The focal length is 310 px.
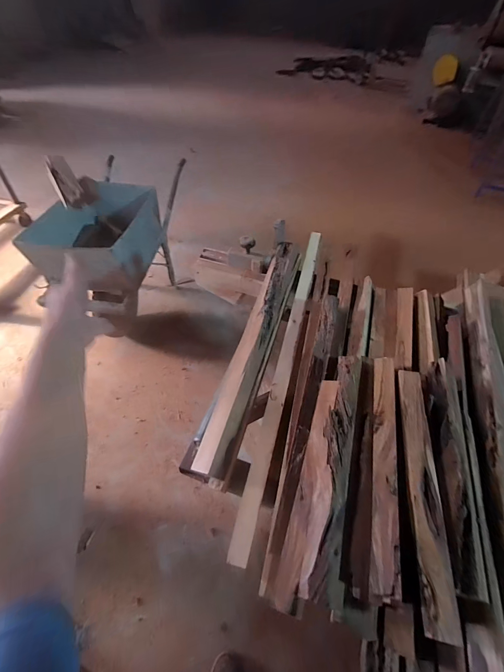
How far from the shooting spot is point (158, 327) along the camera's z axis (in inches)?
72.73

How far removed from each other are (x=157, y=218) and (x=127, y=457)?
121.1cm

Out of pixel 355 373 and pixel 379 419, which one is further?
pixel 355 373

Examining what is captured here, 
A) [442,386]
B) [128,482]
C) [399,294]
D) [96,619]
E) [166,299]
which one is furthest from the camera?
[166,299]

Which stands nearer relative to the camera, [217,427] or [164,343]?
[217,427]

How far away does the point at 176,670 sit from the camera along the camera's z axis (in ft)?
3.33

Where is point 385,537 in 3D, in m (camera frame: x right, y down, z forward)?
(0.180, 0.270, 0.419)

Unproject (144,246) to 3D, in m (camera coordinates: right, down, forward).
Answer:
(-0.509, -0.423, 1.477)

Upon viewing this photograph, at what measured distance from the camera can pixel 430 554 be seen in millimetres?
396

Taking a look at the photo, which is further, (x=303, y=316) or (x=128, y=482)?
(x=128, y=482)

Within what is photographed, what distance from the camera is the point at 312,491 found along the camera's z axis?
483 millimetres

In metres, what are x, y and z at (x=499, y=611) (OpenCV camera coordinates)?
(0.326, 0.363, 0.412)

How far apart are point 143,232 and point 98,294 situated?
386mm

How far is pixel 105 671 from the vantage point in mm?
971

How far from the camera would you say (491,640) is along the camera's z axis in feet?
1.28

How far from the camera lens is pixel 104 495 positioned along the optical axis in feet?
4.06

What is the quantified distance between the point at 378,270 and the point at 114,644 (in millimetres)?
2314

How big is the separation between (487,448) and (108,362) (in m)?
1.69

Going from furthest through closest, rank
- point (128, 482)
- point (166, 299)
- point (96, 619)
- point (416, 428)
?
1. point (166, 299)
2. point (128, 482)
3. point (96, 619)
4. point (416, 428)

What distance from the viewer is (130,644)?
1.02m

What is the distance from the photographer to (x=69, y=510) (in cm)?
28.2

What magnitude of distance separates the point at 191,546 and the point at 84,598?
1.215 ft

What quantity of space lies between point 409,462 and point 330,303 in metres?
0.37
